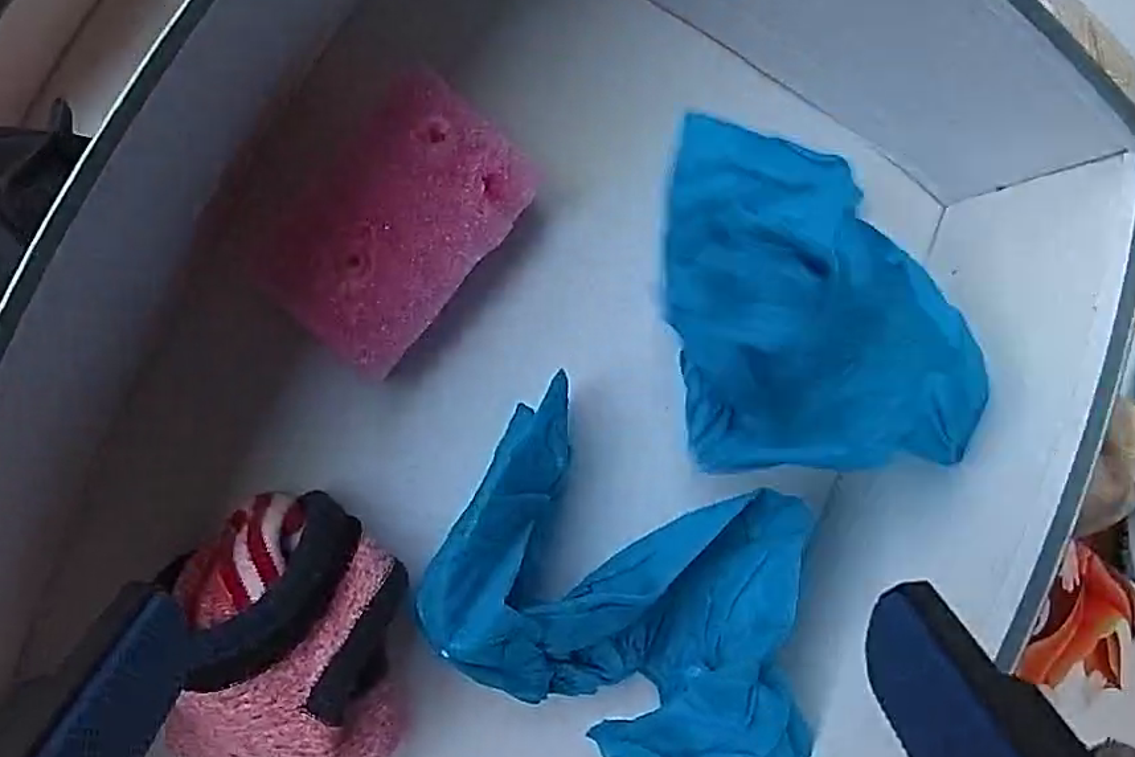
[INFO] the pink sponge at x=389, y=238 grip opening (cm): 4.5
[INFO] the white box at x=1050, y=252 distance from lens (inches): 7.5
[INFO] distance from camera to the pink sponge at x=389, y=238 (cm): 19.3
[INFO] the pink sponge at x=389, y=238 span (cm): 6.8
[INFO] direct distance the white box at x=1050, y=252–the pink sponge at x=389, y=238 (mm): 178
